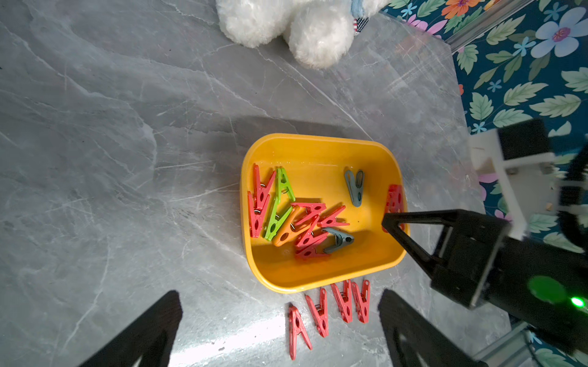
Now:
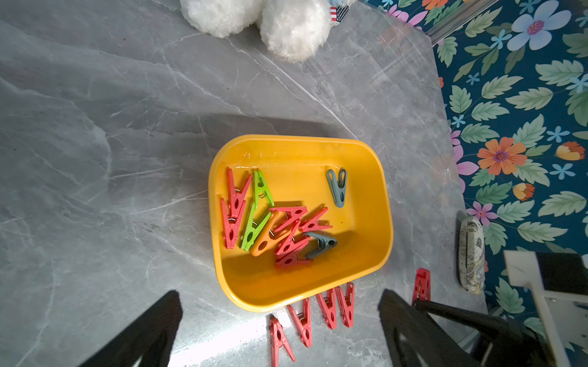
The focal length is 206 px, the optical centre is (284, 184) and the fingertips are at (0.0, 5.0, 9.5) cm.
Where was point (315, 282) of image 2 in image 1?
[332, 273]
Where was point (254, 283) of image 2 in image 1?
[276, 270]
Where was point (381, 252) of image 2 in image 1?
[395, 252]
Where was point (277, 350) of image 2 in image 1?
[295, 336]
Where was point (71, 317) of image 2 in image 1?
[120, 286]
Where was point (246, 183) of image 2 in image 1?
[270, 179]
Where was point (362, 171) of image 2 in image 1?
[379, 173]
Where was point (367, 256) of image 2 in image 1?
[381, 254]
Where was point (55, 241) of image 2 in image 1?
[110, 220]
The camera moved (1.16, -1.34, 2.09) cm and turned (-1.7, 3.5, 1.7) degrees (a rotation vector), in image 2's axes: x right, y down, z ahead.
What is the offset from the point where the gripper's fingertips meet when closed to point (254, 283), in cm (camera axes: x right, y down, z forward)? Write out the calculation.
Same point in image 1: (276, 270)
Lens distortion: small
Corrected for the turn = (276, 270) rotated by (1.7, -3.5, -1.7) degrees = (266, 264)
Disparity in y = 264 - 283 = -19 px
Pixels from centre = 264 - 184 = 80 px
Depth = (focal length * move down - pixels from centre * move ahead) / disparity = (206 * (-1.34) - 80 * 2.09) / (-19) = (-276.04 - 167.2) / (-19) = -443.24 / (-19) = 23.3 cm
Right of the camera: about -3.4 cm
Down from the camera: about 10.5 cm
From the fingertips = (right, down, depth) - fingertips = (-3.4, 10.5, 23.3) - (0.0, 5.0, 9.5) = (-3.4, 5.5, 13.8) cm
Would closing now pinch that exact spot? no
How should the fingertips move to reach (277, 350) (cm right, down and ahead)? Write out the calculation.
Same point in image 1: (295, 336)
Lens distortion: small
Corrected for the turn = (295, 336) rotated by (1.7, -3.5, -1.7) degrees = (287, 326)
Disparity in y = 326 - 350 = -24 px
Pixels from centre = 326 - 184 = 142 px
Depth = (focal length * move down - pixels from centre * move ahead) / disparity = (206 * (-1.34) - 142 * 2.09) / (-24) = (-276.04 - 296.78) / (-24) = -572.82 / (-24) = 23.9 cm
Right of the camera: about -0.9 cm
Down from the camera: about 18.1 cm
From the fingertips = (right, down, depth) - fingertips = (-0.9, 18.1, 23.9) - (0.0, 5.0, 9.5) = (-0.9, 13.1, 14.4) cm
Would closing now pinch that exact spot? no
